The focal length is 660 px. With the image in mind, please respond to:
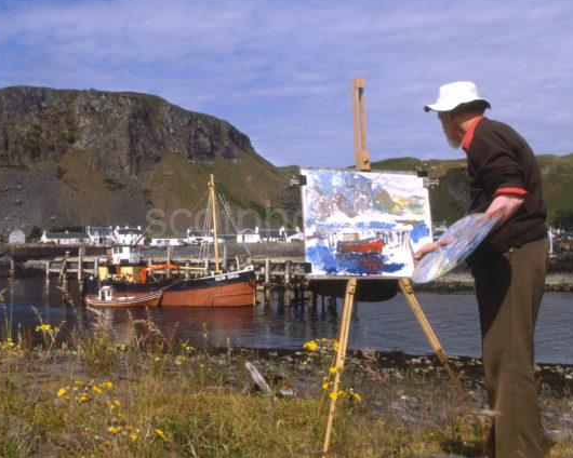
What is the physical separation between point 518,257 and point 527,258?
47mm

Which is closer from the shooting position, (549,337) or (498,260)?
(498,260)

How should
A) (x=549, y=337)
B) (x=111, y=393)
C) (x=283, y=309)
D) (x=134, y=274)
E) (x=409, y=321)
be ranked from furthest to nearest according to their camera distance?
(x=134, y=274)
(x=283, y=309)
(x=409, y=321)
(x=549, y=337)
(x=111, y=393)

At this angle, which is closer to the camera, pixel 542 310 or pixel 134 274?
pixel 542 310

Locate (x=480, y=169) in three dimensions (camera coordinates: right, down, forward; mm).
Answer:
(1138, -353, 3965)

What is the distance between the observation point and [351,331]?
2633 centimetres

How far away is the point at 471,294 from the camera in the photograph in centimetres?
4185

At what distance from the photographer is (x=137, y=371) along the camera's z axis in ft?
27.2

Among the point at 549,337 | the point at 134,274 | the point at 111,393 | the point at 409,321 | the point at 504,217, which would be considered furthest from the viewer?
the point at 134,274

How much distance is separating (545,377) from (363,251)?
434 inches

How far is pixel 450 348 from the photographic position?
2206cm

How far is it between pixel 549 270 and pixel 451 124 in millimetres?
51675

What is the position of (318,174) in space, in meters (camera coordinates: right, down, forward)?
(0.31, -0.54, 6.59)

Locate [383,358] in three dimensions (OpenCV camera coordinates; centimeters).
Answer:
(270, 362, 1878)

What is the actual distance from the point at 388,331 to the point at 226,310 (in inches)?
447

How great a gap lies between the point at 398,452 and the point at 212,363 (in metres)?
7.03

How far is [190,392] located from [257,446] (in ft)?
5.95

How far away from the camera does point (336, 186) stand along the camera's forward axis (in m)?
6.60

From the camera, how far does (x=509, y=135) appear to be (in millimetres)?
3948

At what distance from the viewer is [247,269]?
37923 mm

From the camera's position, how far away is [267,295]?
129ft

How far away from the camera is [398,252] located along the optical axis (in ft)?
20.3
